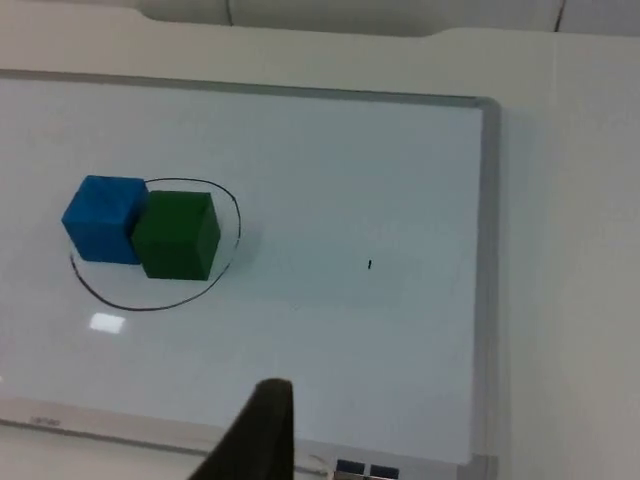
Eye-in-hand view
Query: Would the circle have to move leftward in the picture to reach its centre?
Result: No.
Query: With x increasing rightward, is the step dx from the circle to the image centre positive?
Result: Yes.
